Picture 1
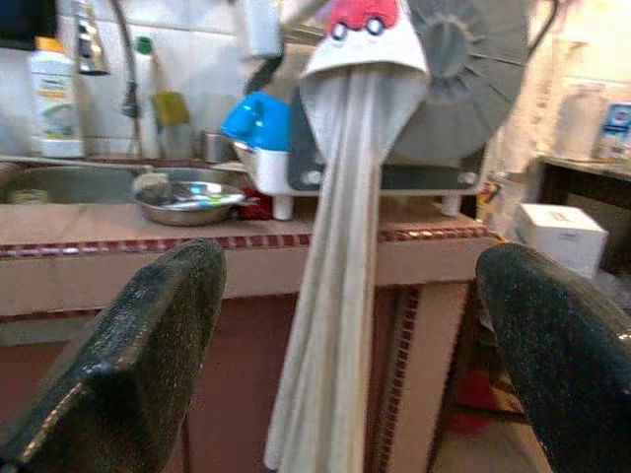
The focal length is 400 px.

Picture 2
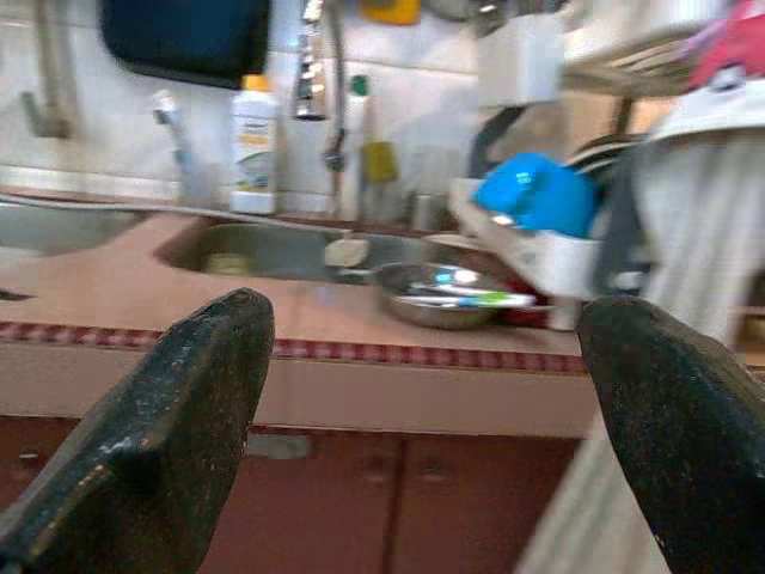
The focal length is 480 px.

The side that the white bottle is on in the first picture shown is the left.
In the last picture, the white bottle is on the left.
